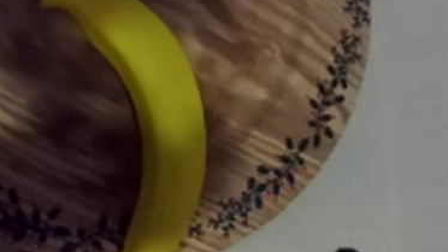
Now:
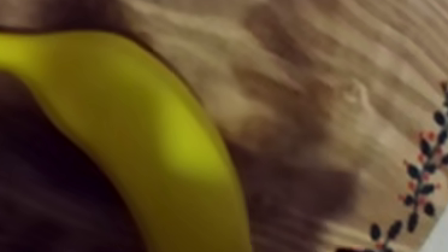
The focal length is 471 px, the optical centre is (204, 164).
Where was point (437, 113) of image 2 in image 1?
[330, 67]
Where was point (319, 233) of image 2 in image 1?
[251, 139]
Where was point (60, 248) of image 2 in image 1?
[79, 131]
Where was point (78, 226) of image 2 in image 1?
[92, 116]
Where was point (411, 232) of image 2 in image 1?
[316, 147]
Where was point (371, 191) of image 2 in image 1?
[285, 114]
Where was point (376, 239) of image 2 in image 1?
[290, 149]
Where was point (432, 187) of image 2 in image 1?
[329, 117]
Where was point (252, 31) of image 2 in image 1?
[205, 6]
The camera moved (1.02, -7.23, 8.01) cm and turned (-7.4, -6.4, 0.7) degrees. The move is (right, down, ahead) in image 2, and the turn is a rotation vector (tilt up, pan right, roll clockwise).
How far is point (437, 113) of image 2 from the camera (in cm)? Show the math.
Same point in image 1: (330, 67)
Lens distortion: too large to triangulate
Depth ≈ 17.0 cm
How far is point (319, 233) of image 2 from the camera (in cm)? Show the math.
Same point in image 1: (251, 139)
Lens distortion: small
With the camera's turn undone = (251, 139) rotated by (7.4, 6.4, -0.7) degrees = (306, 75)
Parallax in y = 75 - 233 = -158 px
Pixels from centre = 75 - 164 = -89 px
Depth = (focal length · move down - pixels from centre · move ahead) / parallax = (471 · (-7.23) - (-89) · 8.01) / (-158) = (-3405.33 - (-712.89)) / (-158) = -2692.44 / (-158) = 17.0 cm
